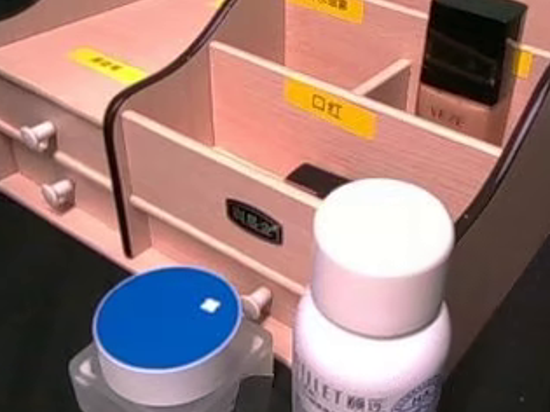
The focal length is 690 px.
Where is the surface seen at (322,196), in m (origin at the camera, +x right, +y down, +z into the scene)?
(0.022, -0.004, 0.310)

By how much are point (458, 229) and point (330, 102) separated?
0.097m

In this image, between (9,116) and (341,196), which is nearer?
(341,196)

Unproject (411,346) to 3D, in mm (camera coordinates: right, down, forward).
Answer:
(35, 36, 174)

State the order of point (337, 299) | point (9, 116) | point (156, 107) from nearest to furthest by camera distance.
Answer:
point (337, 299) → point (156, 107) → point (9, 116)

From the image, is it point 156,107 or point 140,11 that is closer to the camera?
point 156,107

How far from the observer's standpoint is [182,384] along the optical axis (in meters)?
0.251

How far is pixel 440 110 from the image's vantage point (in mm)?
307

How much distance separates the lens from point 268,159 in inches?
13.90

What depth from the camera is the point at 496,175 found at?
0.254m

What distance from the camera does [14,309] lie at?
0.347 m

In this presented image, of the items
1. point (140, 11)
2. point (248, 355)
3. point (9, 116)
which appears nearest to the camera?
point (248, 355)

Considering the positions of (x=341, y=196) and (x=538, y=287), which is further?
(x=538, y=287)

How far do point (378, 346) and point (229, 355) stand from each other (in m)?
0.096

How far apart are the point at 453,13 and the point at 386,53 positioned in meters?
0.071

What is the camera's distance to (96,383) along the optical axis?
0.272m

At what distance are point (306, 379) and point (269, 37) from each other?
0.235 m

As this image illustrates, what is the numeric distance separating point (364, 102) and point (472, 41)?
53mm

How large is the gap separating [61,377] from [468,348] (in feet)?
0.598

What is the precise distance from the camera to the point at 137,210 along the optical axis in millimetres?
351

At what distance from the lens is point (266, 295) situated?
1.042 ft

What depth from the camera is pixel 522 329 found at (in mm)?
329

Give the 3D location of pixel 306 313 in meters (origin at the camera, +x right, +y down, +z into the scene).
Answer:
(0.009, 0.029, 0.188)
